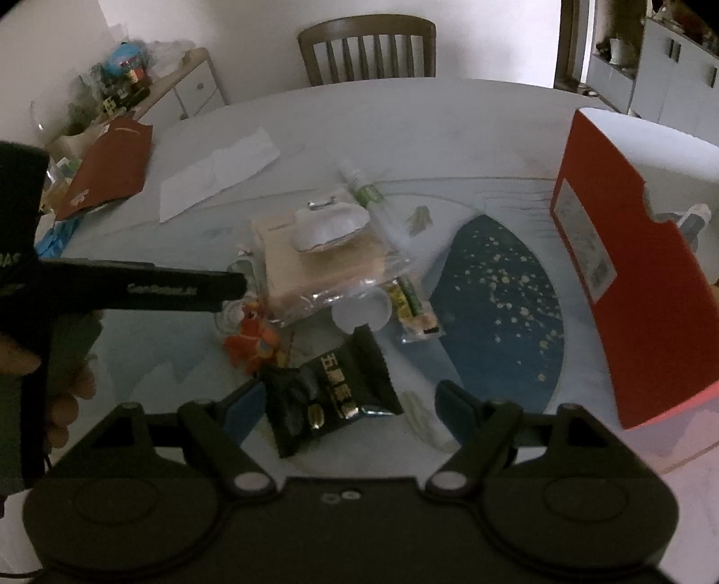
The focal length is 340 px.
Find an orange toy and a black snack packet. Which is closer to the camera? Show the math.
Orange toy: at (255, 347), depth ~ 21.1 cm
Black snack packet: at (345, 386), depth ~ 18.1 cm
Comparison: 18.1 < 21.1
Closer to the camera: black snack packet
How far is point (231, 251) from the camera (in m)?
0.294
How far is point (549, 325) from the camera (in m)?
0.209
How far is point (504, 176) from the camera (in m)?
0.297
